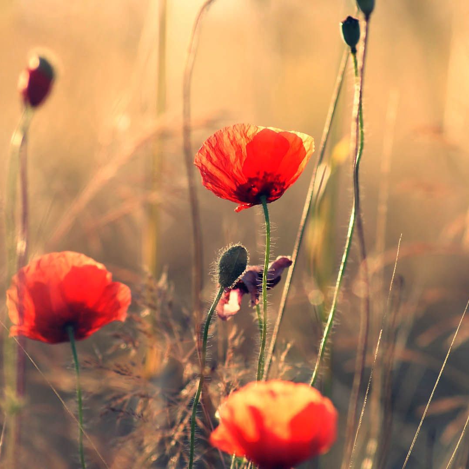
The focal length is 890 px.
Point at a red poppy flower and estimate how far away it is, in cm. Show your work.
Position in the image: (64, 298)
Edges: (7, 303), (129, 291)
Size in the image = √((129 − 7)² + (303 − 291)²) = 123 px
True size ≈ 5.9 cm
Depth = focal length × true size ÷ size in the image = 890 × 5.9 ÷ 123 = 42.7 cm
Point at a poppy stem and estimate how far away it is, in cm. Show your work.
Position in the image: (353, 216)
Edges: (353, 410), (367, 26)
Size in the image = √((367 − 353)² + (410 − 26)²) = 384 px
True size ≈ 18.7 cm
Depth = focal length × true size ÷ size in the image = 890 × 18.7 ÷ 384 = 43.3 cm
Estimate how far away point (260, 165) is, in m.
0.421
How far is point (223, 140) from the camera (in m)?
0.423
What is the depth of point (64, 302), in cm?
42.6
